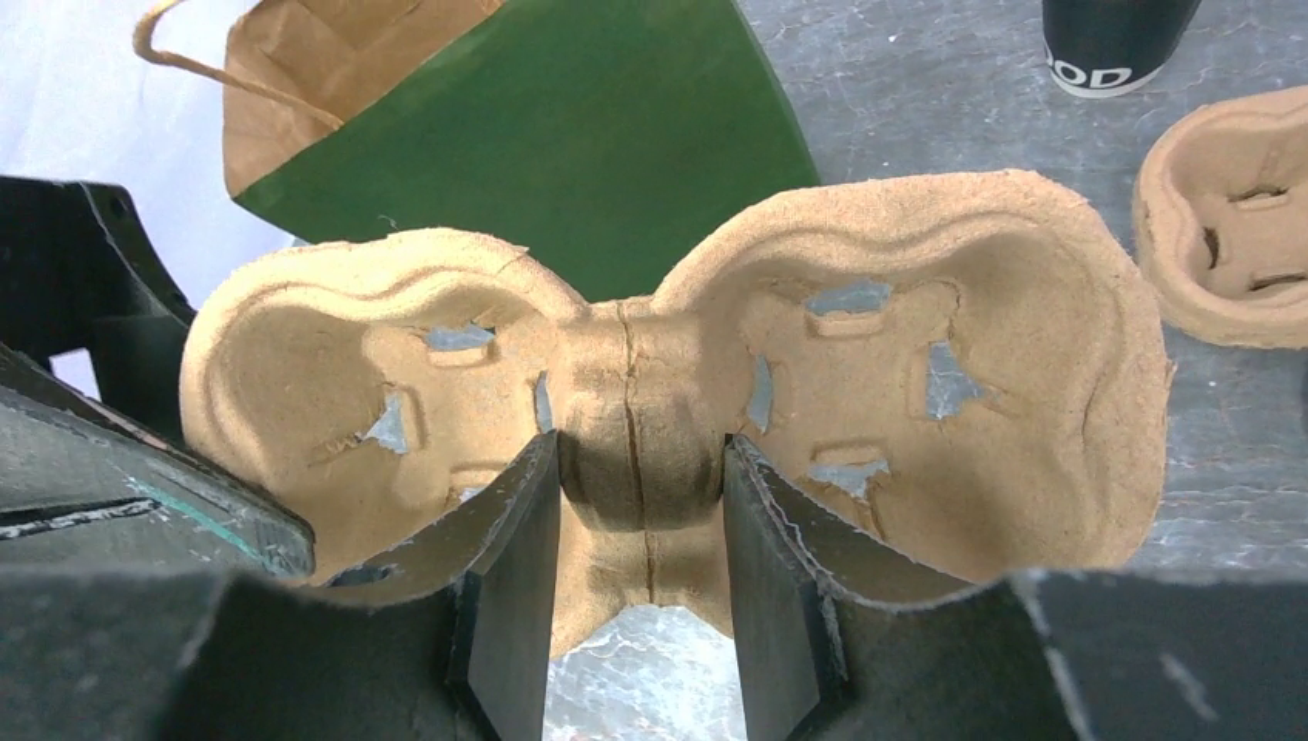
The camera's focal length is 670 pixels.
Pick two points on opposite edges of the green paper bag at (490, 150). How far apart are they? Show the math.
True size ~ 27.8 cm
Edge pixels: (224, 150), (807, 150)
Size in pixels = 807 - 224 = 583 px
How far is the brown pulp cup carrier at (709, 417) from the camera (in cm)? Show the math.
True size ~ 20.3 cm
Edge pixels: (230, 470), (1169, 368)
Size in pixels = sqrt((1169 - 230)**2 + (470 - 368)**2) = 945 px
Distance from the camera = focal length * true size / size in pixels = 670 * 20.3 / 945 = 14.4 cm
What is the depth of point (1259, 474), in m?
0.315
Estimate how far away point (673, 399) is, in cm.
13.8
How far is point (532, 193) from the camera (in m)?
0.313
